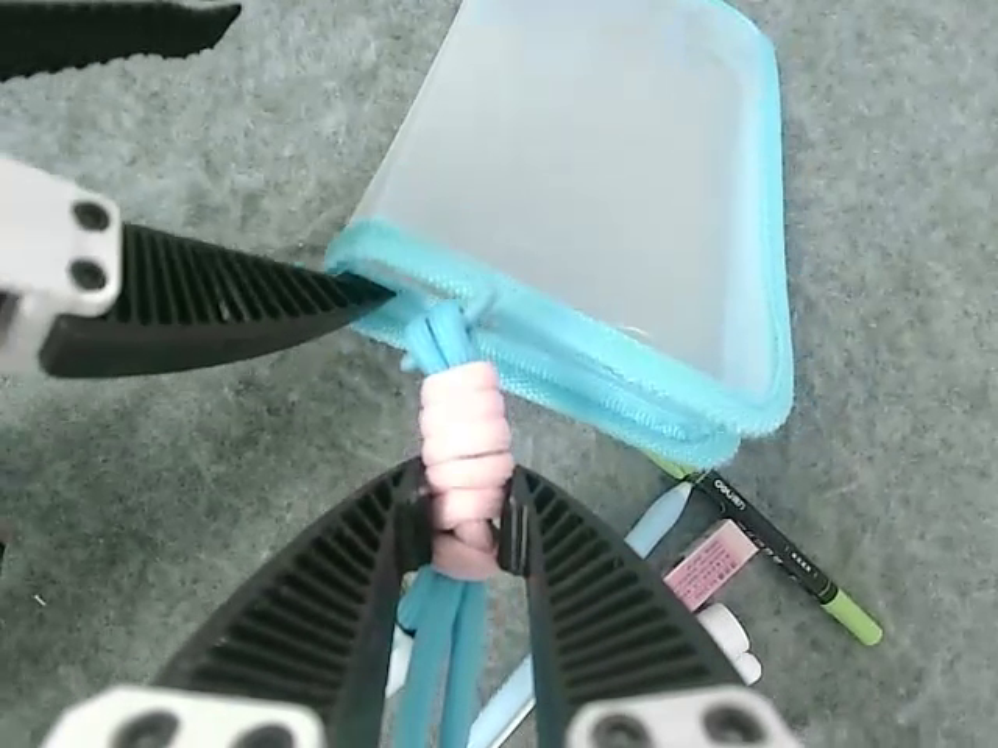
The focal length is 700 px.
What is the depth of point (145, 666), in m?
0.273
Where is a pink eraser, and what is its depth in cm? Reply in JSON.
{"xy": [725, 549], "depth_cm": 27.2}
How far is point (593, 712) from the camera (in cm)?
7.5
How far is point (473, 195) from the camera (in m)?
0.245
